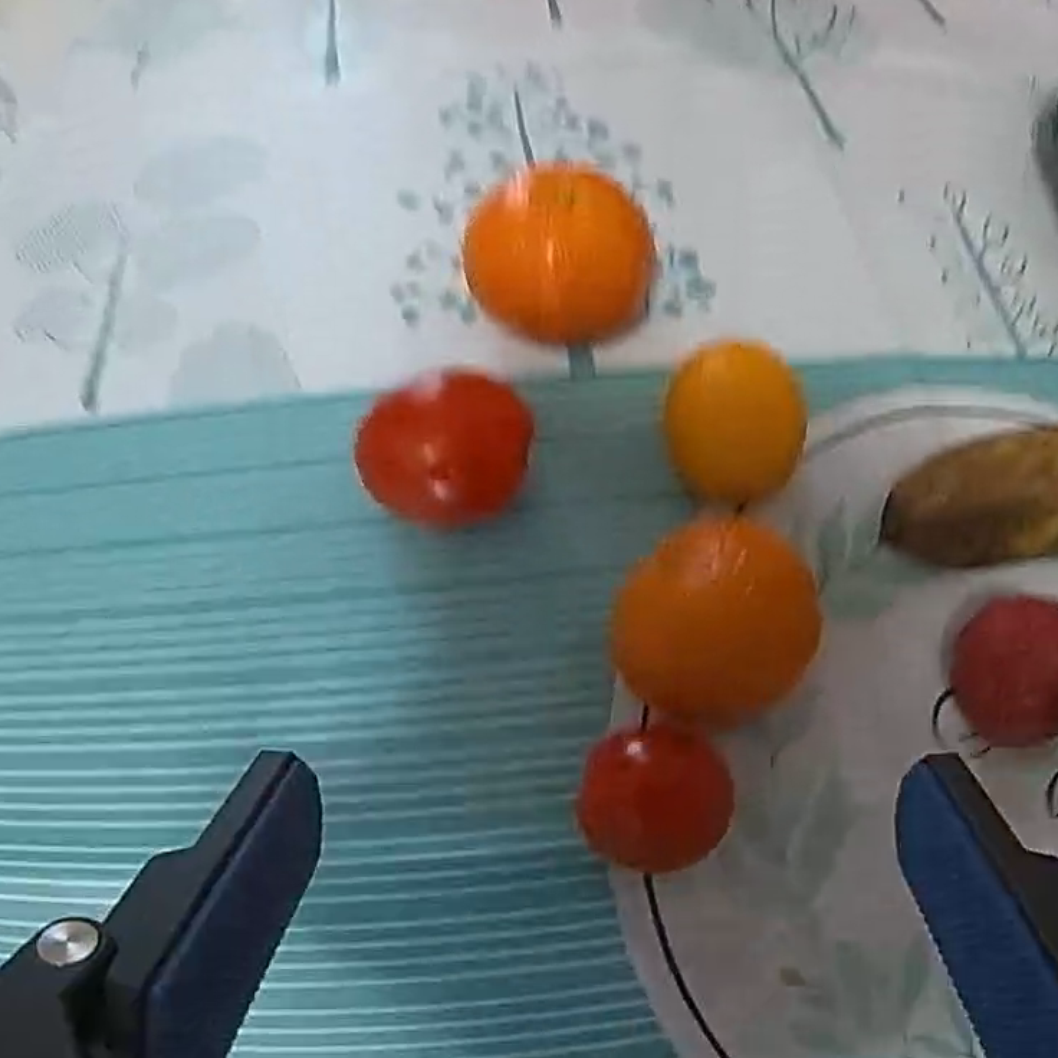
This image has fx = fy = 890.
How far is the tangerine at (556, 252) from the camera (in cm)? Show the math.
Actual size ≈ 4.5 cm
Endpoints: (463, 237), (653, 269)
Size in pixels = sqrt((653 - 463)^2 + (269 - 237)^2) = 193 px
Distance = focal length * actual size / size in pixels = 890 * 4.5 / 193 = 20.8 cm
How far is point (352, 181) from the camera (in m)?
0.24
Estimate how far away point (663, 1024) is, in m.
0.15
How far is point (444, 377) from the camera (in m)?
0.18
